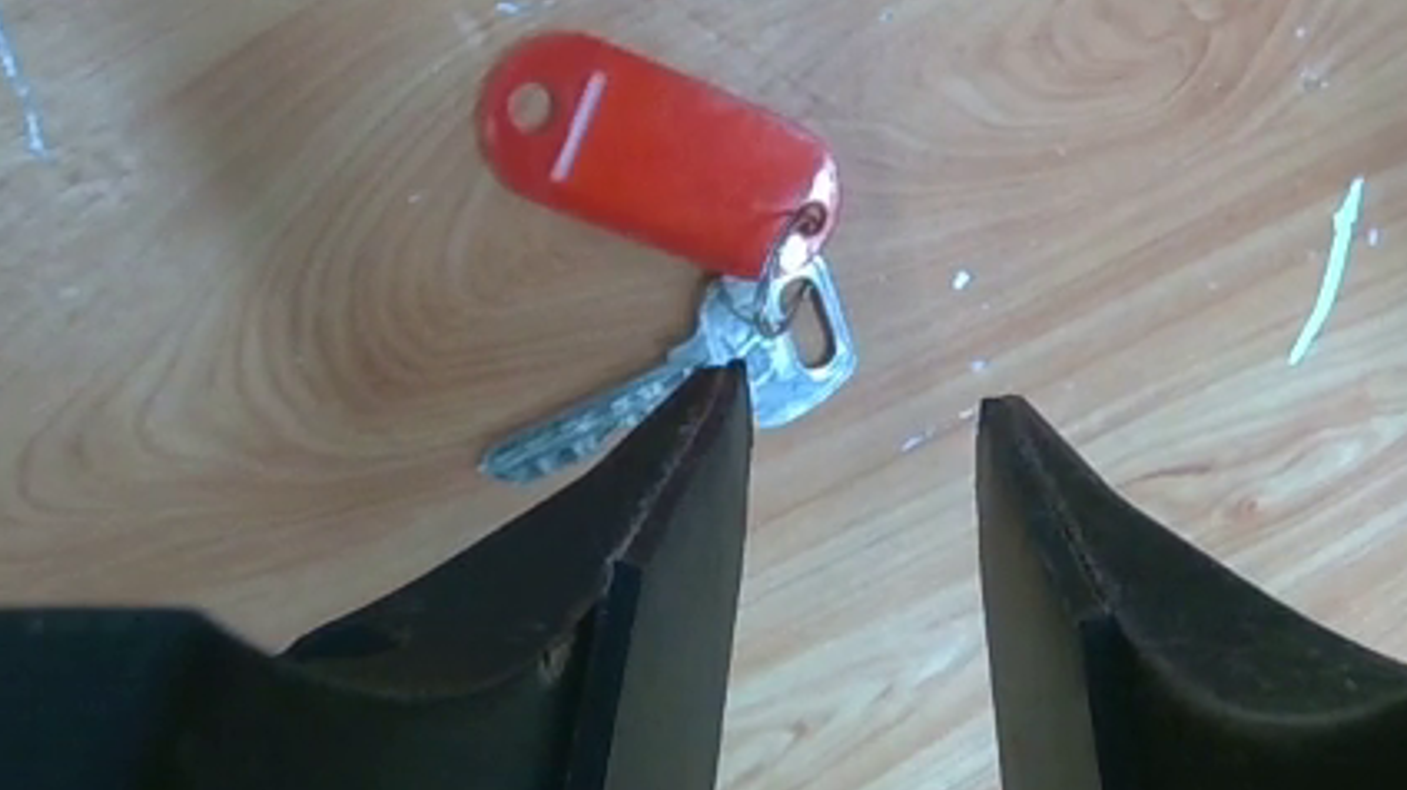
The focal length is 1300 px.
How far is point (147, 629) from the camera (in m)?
0.034
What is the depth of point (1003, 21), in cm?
18.7
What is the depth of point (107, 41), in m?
0.141
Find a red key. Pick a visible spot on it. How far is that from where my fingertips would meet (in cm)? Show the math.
Where the fingertips would meet: at (853, 409), depth ≈ 14.9 cm
Red key: at (592, 127), depth ≈ 16.3 cm
Forward = object depth - fingertip depth = 16.3 - 14.9 = 1.4 cm
Right of the fingertips ≈ -3.3 cm
Down from the fingertips ≈ -3.4 cm
Distance = √(forward² + right² + down²) = √(1.4² + (-3.3)² + (-3.4)²) = 4.9 cm
